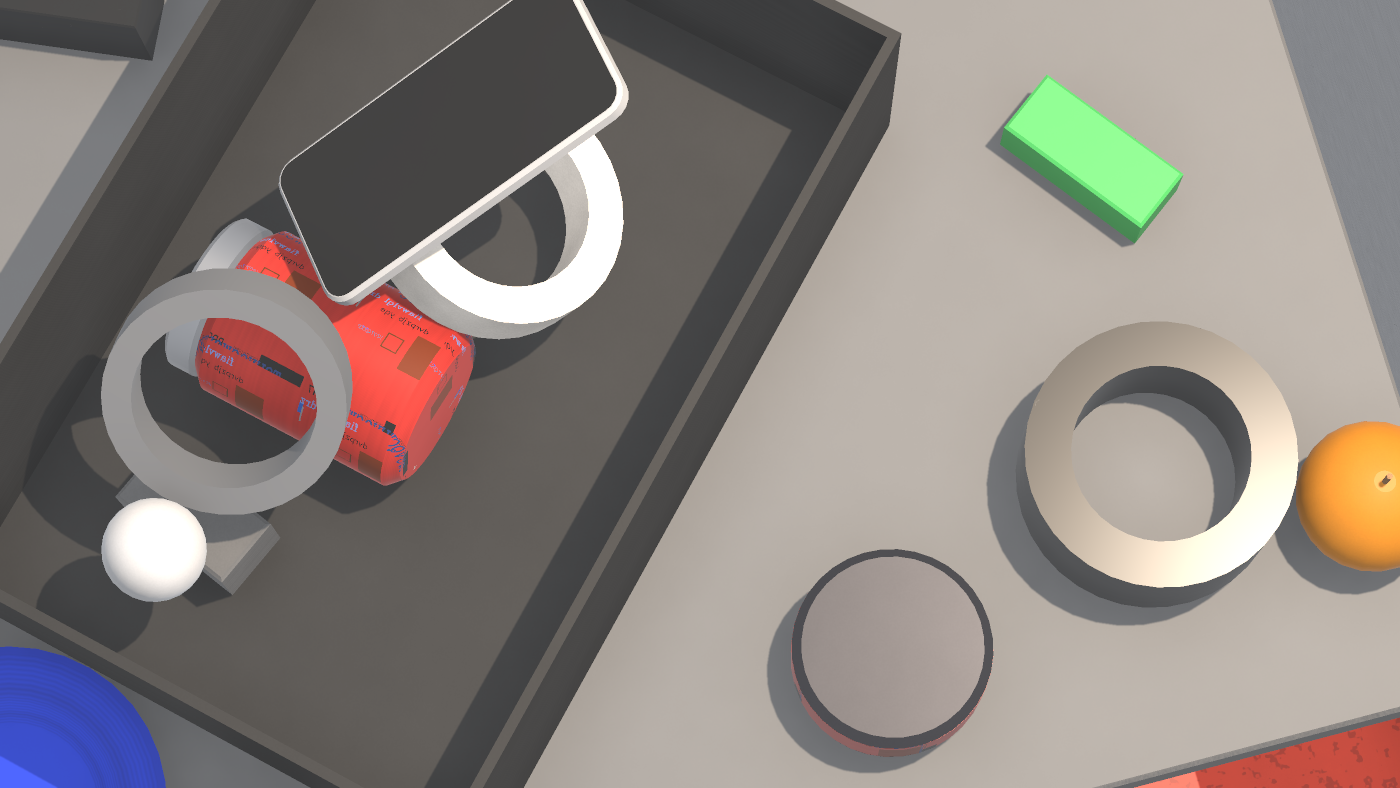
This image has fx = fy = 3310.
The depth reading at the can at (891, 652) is 1.39 meters.
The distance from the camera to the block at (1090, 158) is 1.45 meters.
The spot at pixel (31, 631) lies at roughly 1.40 meters from the camera.
